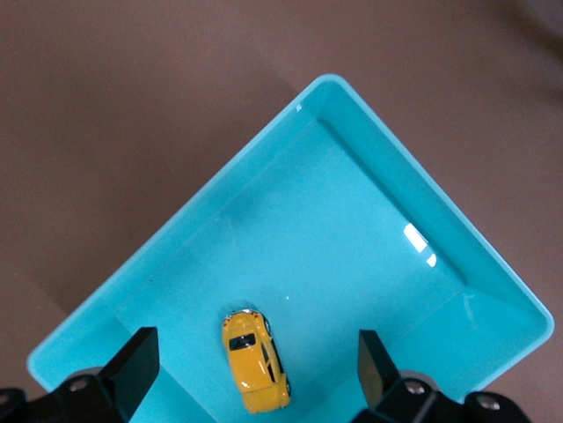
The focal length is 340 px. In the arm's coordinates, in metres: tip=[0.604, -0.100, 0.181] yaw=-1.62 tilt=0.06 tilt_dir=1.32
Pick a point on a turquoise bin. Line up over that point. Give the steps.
Turquoise bin: pixel (323, 229)
Where the gripper would land: (282, 254)
Error right in the picture ≈ 0.041 m
Error up in the picture ≈ 0.025 m
Picture right, in the arm's axes = (cos(yaw), sin(yaw)) = (cos(-1.62), sin(-1.62)) = (-0.049, -0.999)
Picture up, in the arm's axes = (-sin(yaw), cos(yaw)) = (0.999, -0.049)
Move = error right × picture right + error up × picture up = 0.041 × (-0.049, -0.999) + 0.025 × (0.999, -0.049) = (0.023, -0.042) m
New position = tip + move = (0.604, -0.100) + (0.023, -0.042) = (0.627, -0.142) m
Distance to move = √(0.023² + (-0.042)²) = 0.048 m
Lined up before moving (within 0.02 m)? 0.048 ≥ 0.02, so no
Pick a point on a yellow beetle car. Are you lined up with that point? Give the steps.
Yellow beetle car: pixel (260, 379)
Where the gripper would land: (282, 254)
Error right in the picture ≈ -0.021 m
Error up in the picture ≈ -0.115 m
Picture right, in the arm's axes = (cos(yaw), sin(yaw)) = (cos(-1.62), sin(-1.62)) = (-0.049, -0.999)
Picture up, in the arm's axes = (-sin(yaw), cos(yaw)) = (0.999, -0.049)
Move = error right × picture right + error up × picture up = -0.021 × (-0.049, -0.999) + (-0.115) × (0.999, -0.049) = (-0.114, 0.027) m
New position = tip + move = (0.604, -0.100) + (-0.114, 0.027) = (0.490, -0.073) m
Distance to move = √((-0.114)² + 0.027²) = 0.117 m
Lined up (within 0.02 m)? 0.117 ≥ 0.02, so no
